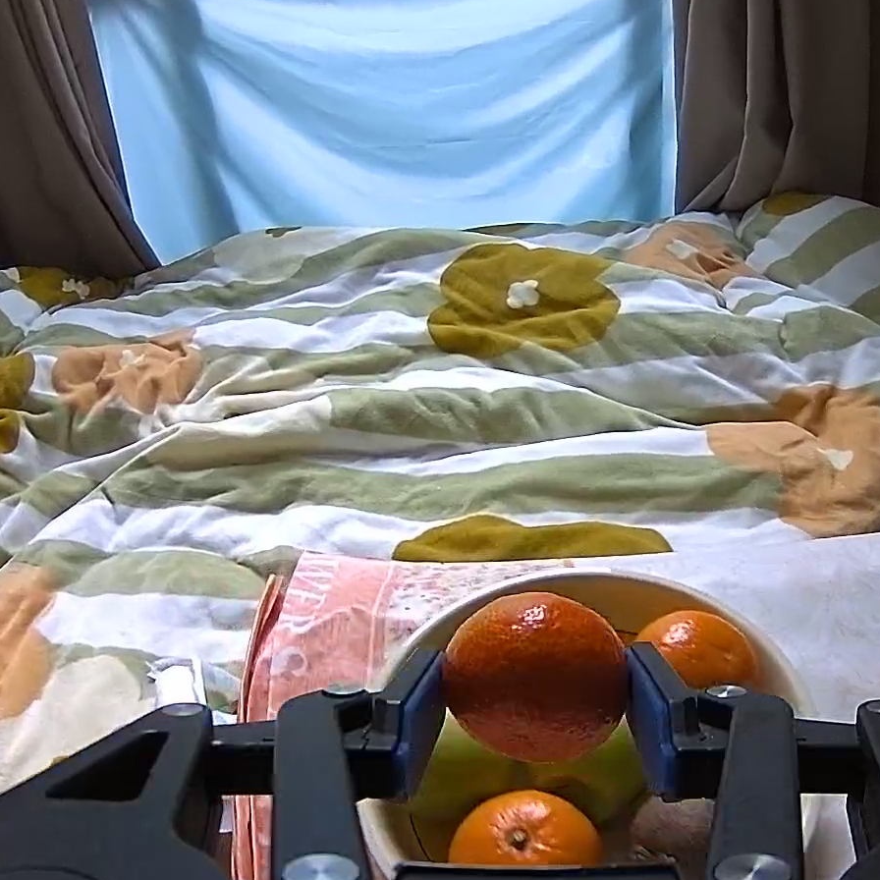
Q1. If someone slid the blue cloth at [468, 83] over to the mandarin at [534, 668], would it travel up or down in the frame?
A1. down

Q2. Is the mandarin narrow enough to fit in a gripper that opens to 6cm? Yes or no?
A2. yes

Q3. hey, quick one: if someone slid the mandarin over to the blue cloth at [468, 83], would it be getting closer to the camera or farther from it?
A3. farther

